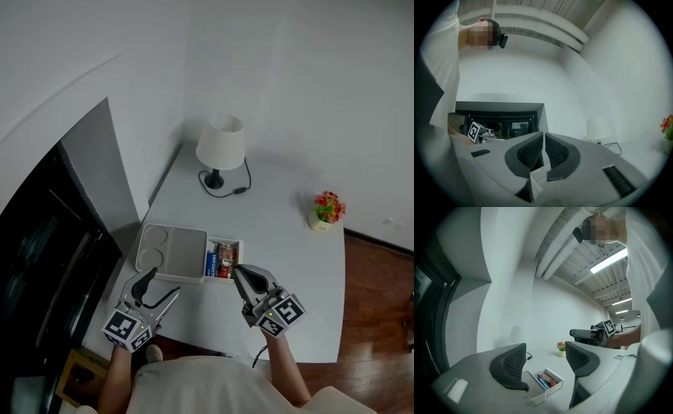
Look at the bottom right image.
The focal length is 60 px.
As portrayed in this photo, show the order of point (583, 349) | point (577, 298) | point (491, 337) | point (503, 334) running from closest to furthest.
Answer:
point (583, 349) < point (491, 337) < point (503, 334) < point (577, 298)

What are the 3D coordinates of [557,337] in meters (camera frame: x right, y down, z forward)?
(0.290, 0.596, 1.303)

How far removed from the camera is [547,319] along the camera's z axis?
1.30 meters

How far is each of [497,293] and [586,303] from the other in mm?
2691

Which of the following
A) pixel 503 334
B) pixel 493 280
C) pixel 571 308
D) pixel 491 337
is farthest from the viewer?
pixel 571 308

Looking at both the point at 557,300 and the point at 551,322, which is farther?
the point at 557,300

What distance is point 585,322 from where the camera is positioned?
6.203 ft

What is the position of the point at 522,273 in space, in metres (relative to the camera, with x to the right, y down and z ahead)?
(-0.442, -0.768, 1.077)

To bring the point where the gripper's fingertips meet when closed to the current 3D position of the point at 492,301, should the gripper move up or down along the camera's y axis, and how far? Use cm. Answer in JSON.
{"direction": "up", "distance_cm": 12.9}

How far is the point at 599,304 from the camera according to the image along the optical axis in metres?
2.96

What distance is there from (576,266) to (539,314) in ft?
5.86

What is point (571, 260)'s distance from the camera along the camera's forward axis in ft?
4.36

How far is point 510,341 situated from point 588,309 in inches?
106.22

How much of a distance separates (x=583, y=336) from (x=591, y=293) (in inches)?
136.60

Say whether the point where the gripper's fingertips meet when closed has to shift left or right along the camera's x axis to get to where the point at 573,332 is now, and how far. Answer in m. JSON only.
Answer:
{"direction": "right", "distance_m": 0.097}

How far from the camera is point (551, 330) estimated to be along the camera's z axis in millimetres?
1278

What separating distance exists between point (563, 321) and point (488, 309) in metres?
1.46

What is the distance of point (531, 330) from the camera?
1110mm

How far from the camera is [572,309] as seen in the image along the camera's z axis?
1.72 metres

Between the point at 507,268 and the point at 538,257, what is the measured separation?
1.36 m

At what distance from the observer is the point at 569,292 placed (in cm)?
183.1

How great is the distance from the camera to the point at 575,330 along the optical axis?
206 millimetres

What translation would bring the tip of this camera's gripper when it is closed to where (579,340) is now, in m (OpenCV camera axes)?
(0.123, 0.057, 0.090)

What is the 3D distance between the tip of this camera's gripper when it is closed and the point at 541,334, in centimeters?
113.7

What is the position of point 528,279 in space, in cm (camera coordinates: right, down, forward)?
(-31.7, -64.0, 111.9)

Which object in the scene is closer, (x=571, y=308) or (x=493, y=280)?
(x=493, y=280)

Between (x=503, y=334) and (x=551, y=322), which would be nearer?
(x=503, y=334)
